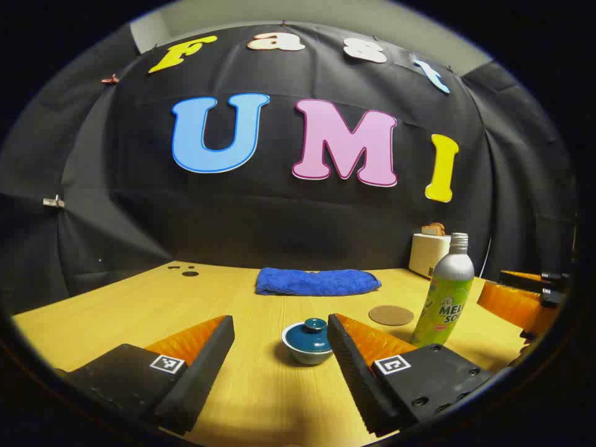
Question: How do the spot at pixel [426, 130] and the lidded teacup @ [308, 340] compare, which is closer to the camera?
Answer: the lidded teacup @ [308, 340]

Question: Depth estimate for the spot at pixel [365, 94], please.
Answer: 22.5 inches

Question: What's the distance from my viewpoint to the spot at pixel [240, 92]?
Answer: 20.3 inches

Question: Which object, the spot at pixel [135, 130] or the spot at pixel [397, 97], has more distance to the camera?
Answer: the spot at pixel [397, 97]

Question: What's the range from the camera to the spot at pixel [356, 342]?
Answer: 3.8 inches

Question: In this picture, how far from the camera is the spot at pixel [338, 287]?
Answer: 18.9 inches

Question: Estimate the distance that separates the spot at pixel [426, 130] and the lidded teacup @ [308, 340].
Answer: 34.9 inches

